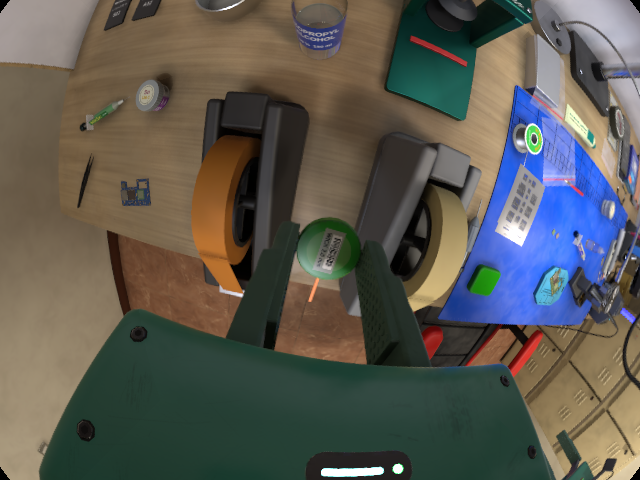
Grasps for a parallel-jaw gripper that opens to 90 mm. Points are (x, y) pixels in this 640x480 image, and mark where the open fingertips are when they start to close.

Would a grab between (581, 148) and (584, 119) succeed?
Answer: Yes

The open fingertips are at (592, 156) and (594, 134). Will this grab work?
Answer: No

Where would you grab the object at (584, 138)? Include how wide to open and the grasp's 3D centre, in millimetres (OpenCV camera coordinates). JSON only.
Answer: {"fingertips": [[578, 143], [580, 115]], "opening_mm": 60, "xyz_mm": [492, -209, 212]}

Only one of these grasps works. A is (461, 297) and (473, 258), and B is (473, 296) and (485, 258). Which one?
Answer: B

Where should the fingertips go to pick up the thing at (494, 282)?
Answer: [[473, 295], [490, 259]]

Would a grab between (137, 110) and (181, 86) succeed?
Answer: Yes

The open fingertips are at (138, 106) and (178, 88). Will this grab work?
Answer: Yes

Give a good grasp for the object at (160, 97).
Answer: [[150, 119], [165, 76]]

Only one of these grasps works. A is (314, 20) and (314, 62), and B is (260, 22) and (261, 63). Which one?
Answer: A

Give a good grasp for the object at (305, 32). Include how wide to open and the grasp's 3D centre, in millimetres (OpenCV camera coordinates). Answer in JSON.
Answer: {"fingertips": [[288, 38], [349, 39]], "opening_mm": 59, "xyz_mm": [-1, -193, 168]}

